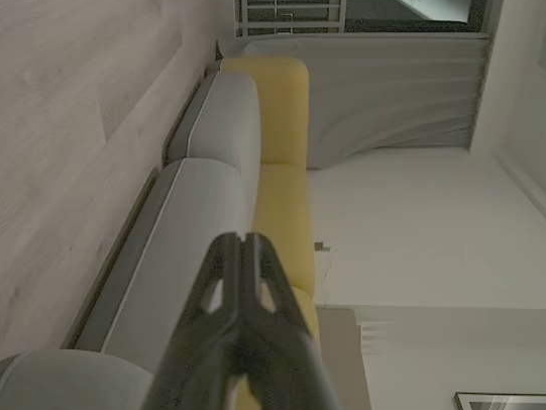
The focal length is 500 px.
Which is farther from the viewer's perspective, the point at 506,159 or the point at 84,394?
the point at 506,159

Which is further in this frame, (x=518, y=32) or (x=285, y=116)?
(x=518, y=32)

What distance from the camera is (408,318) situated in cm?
261.5

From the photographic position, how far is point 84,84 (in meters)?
1.223

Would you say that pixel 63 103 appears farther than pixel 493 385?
No

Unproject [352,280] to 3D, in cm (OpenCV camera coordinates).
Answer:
(43.0, 40.9, 273.7)

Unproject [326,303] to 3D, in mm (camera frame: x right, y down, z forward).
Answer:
(269, 504, 2570)

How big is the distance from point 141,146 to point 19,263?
86.4 centimetres

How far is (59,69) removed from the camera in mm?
1081

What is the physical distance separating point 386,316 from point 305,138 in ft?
4.078

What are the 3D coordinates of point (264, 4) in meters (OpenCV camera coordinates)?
(-0.069, -1.565, 3.779)

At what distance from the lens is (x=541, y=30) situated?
139.98 inches

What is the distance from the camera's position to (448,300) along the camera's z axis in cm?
262.3

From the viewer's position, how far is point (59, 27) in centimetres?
107.4

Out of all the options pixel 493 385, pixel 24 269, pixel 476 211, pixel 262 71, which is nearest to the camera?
pixel 24 269

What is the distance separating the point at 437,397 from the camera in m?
2.448

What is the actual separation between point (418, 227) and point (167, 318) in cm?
236.1

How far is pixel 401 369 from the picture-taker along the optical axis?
2584 mm

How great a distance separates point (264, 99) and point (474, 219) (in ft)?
5.215

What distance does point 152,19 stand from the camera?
186.4 cm

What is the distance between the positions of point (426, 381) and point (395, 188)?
150.1 cm

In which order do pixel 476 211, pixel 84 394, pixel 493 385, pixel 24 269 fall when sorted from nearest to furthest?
pixel 84 394 → pixel 24 269 → pixel 493 385 → pixel 476 211

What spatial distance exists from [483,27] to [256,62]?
6.410 feet
